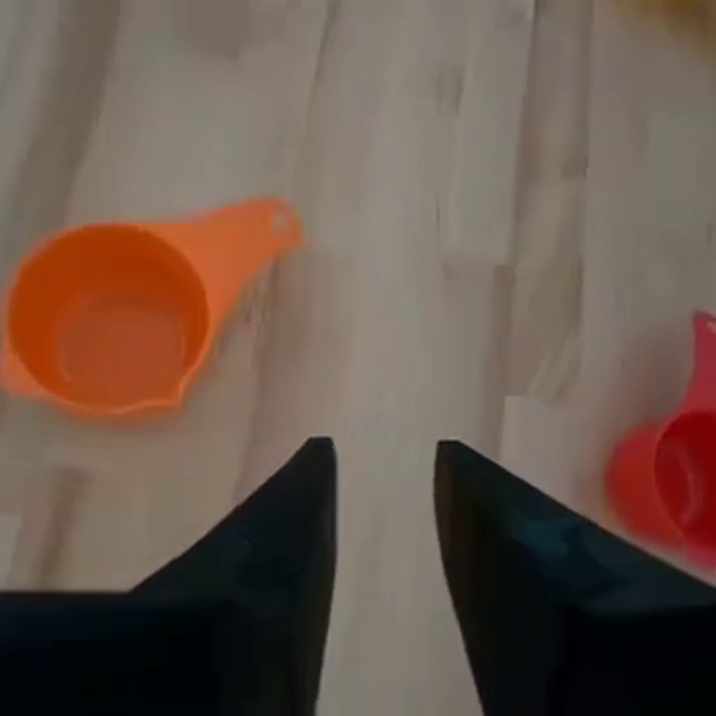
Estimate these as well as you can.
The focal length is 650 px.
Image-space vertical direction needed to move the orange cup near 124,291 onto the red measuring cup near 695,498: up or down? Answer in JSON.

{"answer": "down"}

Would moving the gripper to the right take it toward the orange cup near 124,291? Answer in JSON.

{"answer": false}

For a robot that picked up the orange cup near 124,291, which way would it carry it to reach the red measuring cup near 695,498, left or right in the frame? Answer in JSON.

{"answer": "right"}

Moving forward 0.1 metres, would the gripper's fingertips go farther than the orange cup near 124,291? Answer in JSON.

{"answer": false}

